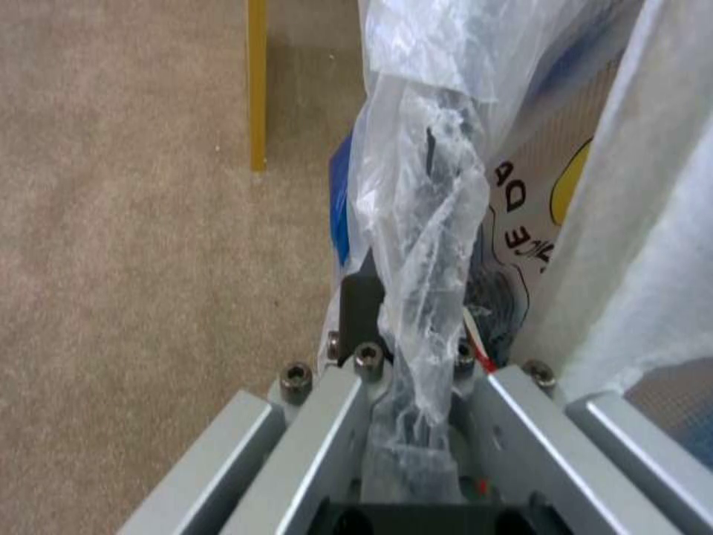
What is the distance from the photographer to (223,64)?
79.5 centimetres

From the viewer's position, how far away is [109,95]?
26.51 inches

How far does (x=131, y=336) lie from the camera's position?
1.489ft

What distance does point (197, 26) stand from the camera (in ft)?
2.81

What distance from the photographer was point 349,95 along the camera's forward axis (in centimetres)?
83.0

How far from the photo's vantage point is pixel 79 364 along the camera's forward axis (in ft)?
1.40

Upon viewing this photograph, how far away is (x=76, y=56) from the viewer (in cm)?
71.2

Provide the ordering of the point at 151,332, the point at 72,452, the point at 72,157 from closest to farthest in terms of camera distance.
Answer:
the point at 72,452
the point at 151,332
the point at 72,157

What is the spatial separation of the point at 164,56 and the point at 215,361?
1.913ft

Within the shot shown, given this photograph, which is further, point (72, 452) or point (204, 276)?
point (204, 276)

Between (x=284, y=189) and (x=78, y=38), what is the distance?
20.88 inches

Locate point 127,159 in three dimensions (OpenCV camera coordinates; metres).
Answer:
(-0.383, -0.140, 0.602)

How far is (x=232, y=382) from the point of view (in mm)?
450

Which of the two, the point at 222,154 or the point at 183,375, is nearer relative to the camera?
the point at 183,375

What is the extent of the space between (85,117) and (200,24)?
1.148 ft

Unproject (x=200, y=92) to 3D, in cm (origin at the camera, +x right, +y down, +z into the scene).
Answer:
(-31.5, -27.2, 73.1)

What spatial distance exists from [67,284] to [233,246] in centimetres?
21.3

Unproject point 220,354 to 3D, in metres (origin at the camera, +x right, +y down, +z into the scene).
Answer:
(-0.174, 0.080, 0.465)

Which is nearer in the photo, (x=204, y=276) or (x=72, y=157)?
(x=204, y=276)

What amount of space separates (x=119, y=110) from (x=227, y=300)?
0.39 m

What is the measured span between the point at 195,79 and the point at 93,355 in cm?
49.0

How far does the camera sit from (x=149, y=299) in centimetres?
48.4

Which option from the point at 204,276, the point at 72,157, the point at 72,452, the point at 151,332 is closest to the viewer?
the point at 72,452
